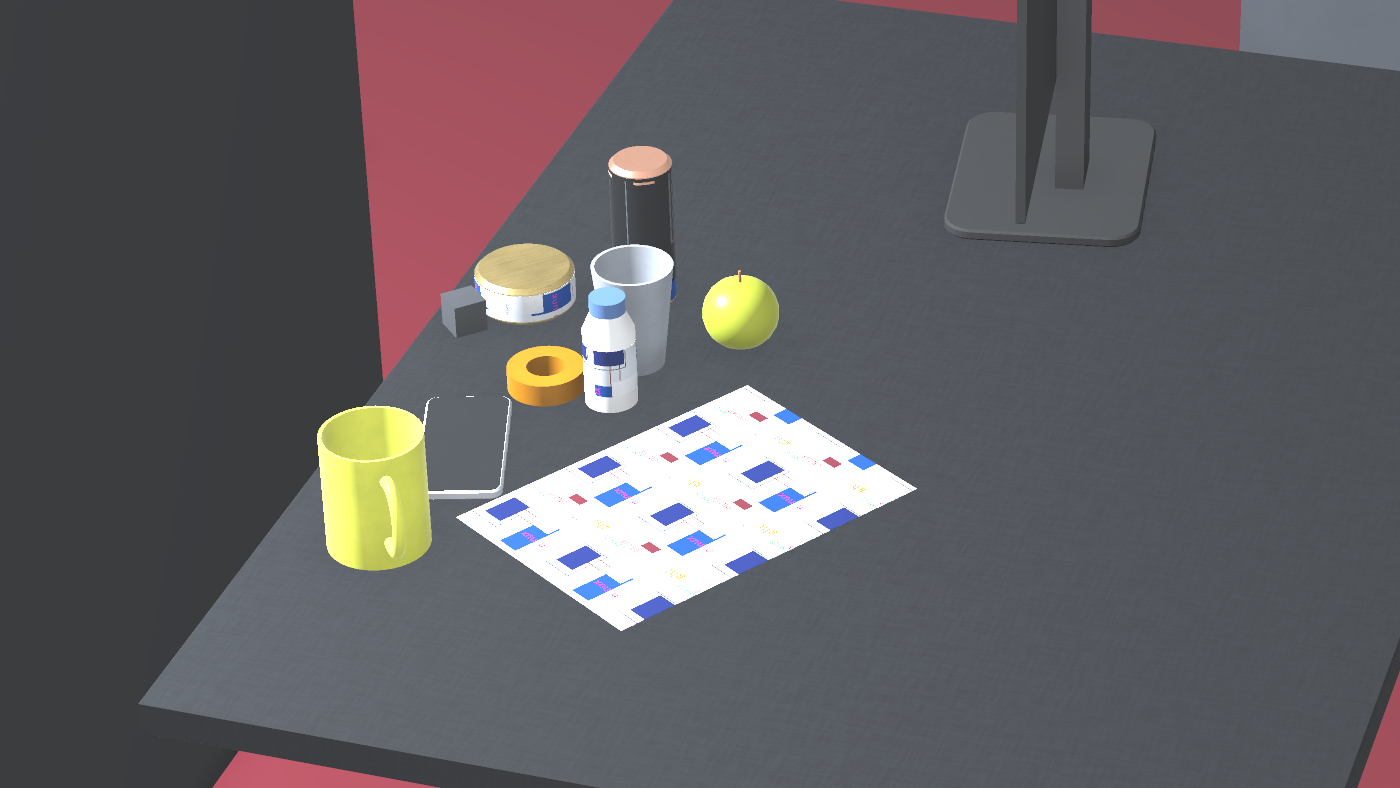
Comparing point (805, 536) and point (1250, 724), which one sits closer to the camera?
point (1250, 724)

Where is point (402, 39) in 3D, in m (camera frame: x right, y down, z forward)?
(-0.383, -0.456, 5.812)

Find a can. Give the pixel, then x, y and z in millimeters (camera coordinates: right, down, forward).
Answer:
[526, 283], at (-145, -93, 3786)

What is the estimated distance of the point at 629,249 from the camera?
3.719 metres

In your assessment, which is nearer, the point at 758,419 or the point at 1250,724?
the point at 1250,724

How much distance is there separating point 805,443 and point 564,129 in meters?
2.016

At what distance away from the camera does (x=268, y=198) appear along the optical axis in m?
4.362

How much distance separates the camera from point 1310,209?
12.870 ft

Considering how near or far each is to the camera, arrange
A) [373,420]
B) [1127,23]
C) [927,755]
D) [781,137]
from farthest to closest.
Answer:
[1127,23] > [781,137] > [373,420] > [927,755]

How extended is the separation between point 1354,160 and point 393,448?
38.55 inches

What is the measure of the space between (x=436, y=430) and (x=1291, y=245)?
0.771 meters

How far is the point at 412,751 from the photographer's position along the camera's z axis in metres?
3.284

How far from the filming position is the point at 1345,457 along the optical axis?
140.98 inches

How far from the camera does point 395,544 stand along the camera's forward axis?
3.436 metres

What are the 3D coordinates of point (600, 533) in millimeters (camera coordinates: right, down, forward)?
(-78, 109, 3520)

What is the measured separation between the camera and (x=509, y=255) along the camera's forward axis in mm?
3827

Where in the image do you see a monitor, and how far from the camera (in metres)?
[1075, 154], 3.928 metres

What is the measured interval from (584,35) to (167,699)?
2.564 metres

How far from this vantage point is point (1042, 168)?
398.0 centimetres
